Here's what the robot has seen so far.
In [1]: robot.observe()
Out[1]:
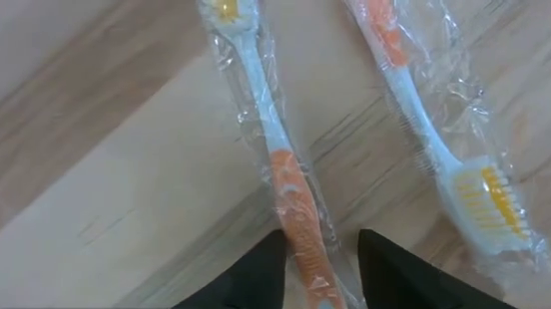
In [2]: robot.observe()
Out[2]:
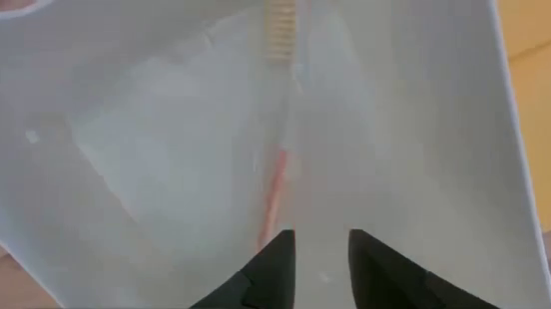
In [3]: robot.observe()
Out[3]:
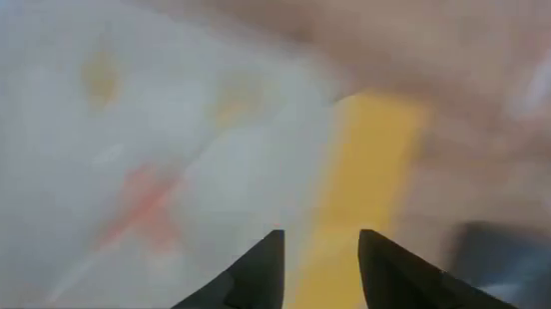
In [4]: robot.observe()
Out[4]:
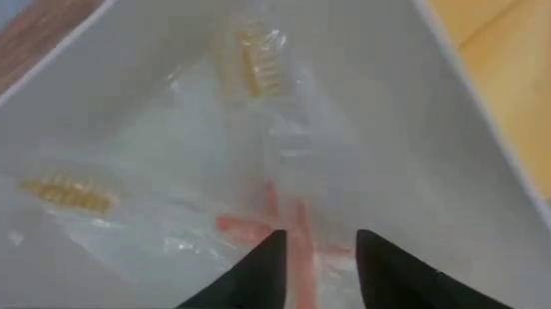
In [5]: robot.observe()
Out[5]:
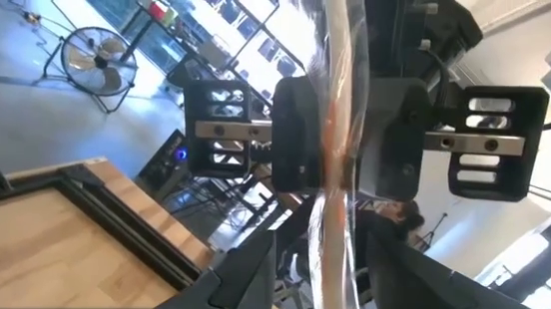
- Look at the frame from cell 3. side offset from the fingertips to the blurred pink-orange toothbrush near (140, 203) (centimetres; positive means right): -11
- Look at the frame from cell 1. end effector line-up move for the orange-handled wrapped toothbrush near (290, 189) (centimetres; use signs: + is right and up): [-1, 2]
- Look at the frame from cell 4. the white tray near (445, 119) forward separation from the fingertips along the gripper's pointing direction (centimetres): 6
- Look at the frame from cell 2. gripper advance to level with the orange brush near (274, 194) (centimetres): 5
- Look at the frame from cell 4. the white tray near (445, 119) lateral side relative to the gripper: right
